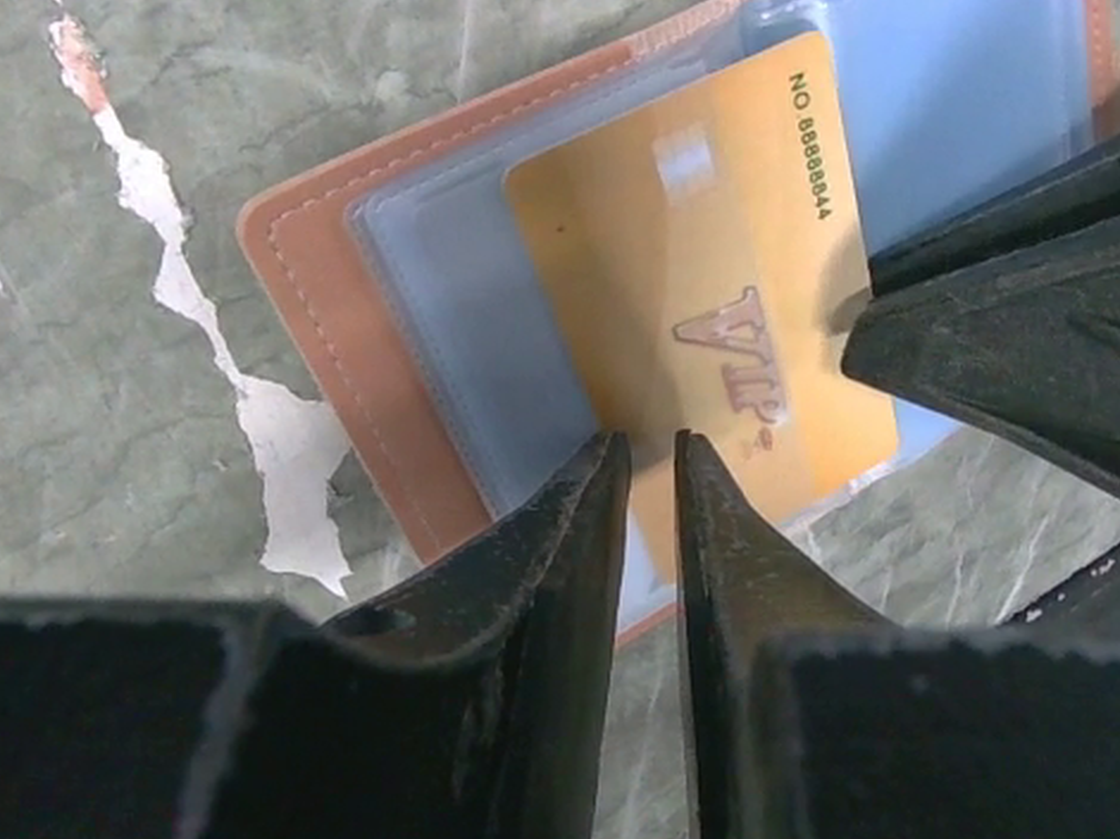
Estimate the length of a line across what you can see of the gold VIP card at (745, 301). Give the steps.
Actual size ≈ 5.0 cm
Edges: (578, 370), (863, 254)
Apparent size = √((863 − 578)² + (370 − 254)²) = 308 px
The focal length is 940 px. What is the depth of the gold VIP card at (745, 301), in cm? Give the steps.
Depth = focal length × actual size / apparent size = 940 × 5.0 / 308 = 15.3 cm
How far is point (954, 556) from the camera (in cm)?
22.6
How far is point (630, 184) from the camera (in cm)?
13.3
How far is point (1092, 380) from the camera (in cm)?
14.1
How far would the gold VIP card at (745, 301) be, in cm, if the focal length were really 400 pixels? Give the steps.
Depth = focal length × actual size / apparent size = 400 × 5.0 / 308 = 6.5 cm
